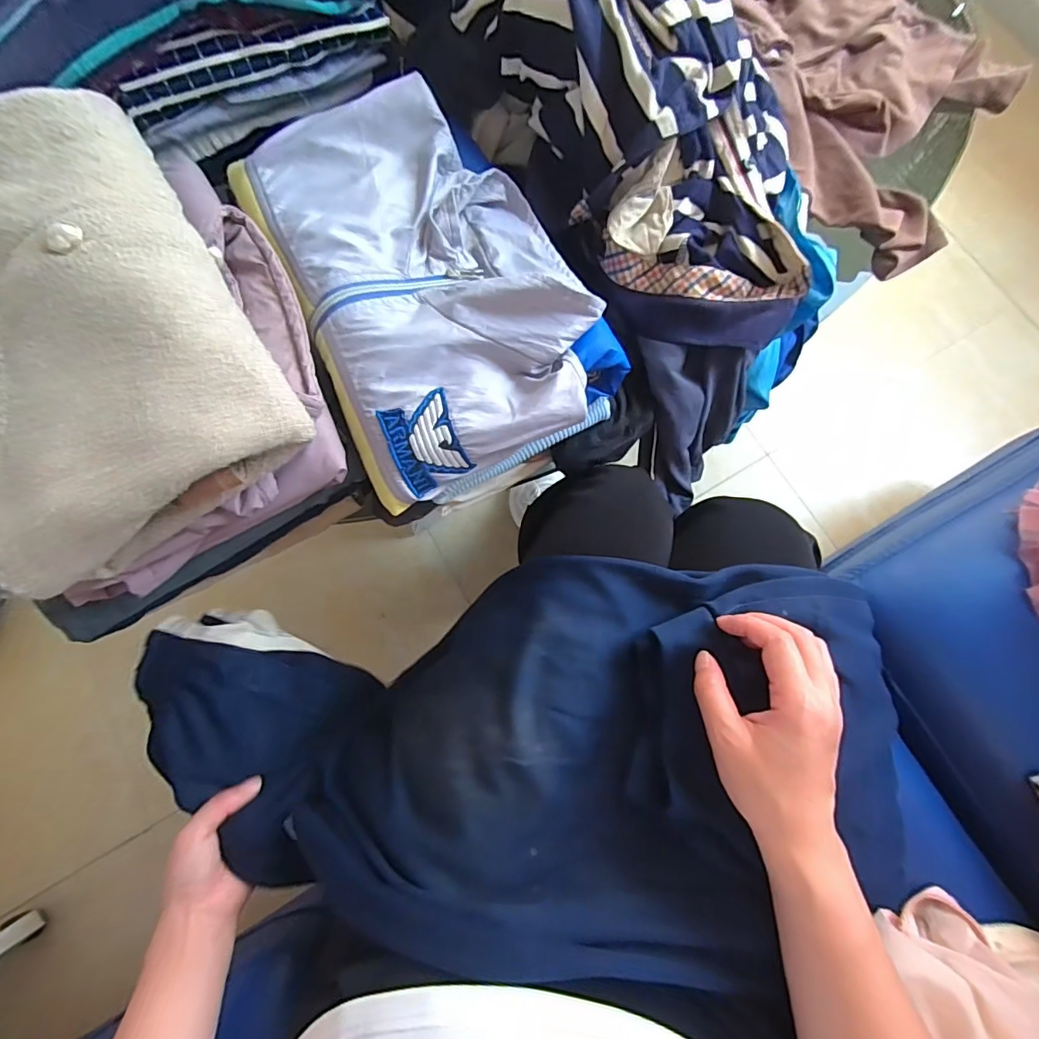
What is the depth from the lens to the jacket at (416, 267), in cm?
37.6
